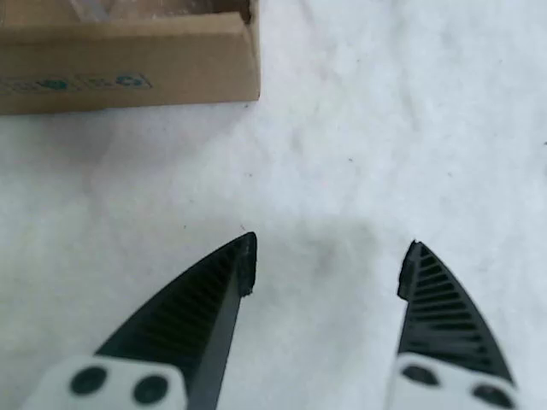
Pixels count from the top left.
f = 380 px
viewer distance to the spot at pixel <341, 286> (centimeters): 16.3
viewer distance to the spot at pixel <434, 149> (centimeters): 17.1
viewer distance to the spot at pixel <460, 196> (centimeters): 16.8
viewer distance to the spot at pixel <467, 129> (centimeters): 17.2
